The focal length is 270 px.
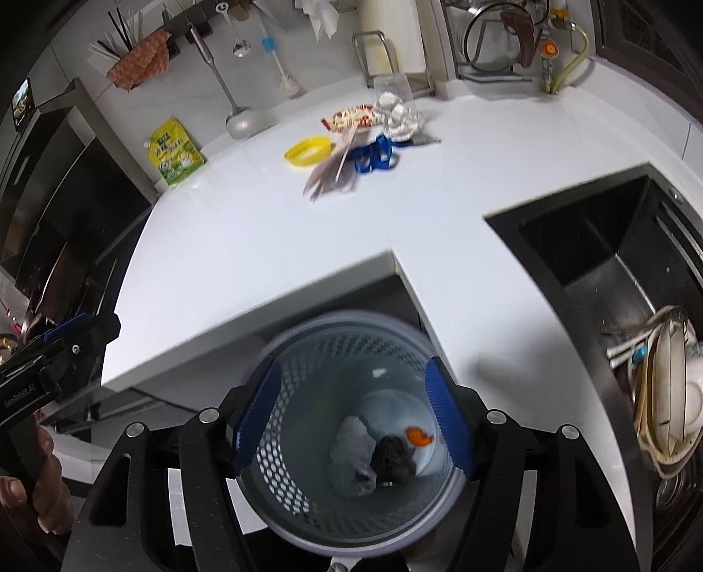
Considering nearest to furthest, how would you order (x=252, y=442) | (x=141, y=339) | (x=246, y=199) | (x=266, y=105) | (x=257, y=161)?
(x=252, y=442)
(x=141, y=339)
(x=246, y=199)
(x=257, y=161)
(x=266, y=105)

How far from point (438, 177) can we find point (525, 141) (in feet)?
0.56

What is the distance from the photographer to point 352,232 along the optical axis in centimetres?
26.6

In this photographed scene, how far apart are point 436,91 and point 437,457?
0.70 meters

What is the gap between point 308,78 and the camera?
1.671 ft

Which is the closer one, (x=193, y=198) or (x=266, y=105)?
(x=193, y=198)

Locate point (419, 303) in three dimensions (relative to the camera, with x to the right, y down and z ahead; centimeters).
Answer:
(5.2, 0.3, 20.7)

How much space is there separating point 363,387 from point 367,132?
44.6 centimetres

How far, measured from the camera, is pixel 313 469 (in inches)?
14.08

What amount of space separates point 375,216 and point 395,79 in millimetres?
225

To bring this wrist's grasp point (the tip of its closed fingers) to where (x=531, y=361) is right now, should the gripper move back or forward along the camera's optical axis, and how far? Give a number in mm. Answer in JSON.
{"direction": "forward", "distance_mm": 26}

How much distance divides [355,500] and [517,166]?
0.50m

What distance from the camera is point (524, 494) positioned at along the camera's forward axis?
0.11 metres

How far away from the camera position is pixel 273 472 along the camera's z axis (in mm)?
281

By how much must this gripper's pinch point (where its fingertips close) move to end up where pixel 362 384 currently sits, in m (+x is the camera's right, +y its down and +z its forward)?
(0.016, 0.112, 0.334)

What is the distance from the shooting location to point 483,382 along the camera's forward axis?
0.529 ft

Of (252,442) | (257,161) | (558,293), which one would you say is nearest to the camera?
(252,442)

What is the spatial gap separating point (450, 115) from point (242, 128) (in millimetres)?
476

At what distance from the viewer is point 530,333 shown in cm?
16.6

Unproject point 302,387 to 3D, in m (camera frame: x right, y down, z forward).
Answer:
(-0.074, 0.127, 0.373)

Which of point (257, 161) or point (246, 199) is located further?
point (257, 161)

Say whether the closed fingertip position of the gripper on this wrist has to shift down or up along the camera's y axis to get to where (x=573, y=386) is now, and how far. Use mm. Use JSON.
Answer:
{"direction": "down", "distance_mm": 24}

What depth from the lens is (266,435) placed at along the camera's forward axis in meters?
0.31

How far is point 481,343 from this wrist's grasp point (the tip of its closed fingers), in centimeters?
10.1

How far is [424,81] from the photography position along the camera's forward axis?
408mm

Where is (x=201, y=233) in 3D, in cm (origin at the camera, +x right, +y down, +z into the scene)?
(-23.7, -10.4, 36.7)

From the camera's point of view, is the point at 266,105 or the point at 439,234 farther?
the point at 266,105
